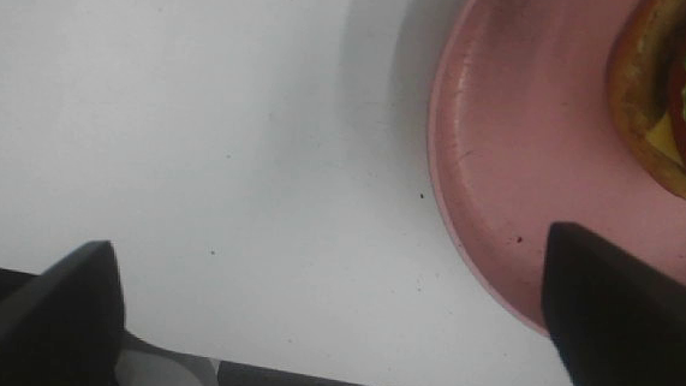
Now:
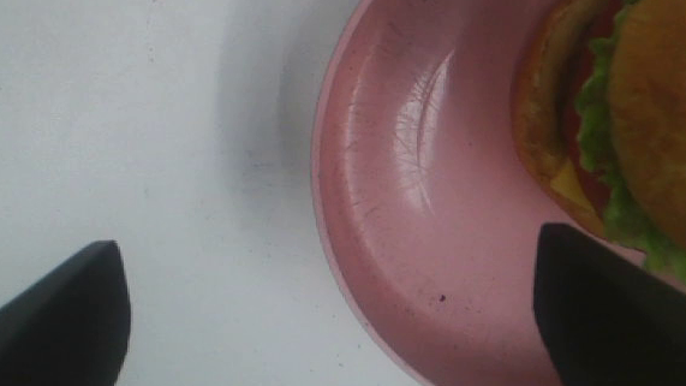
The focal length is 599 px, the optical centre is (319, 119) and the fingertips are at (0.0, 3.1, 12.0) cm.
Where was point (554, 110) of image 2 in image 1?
[654, 74]
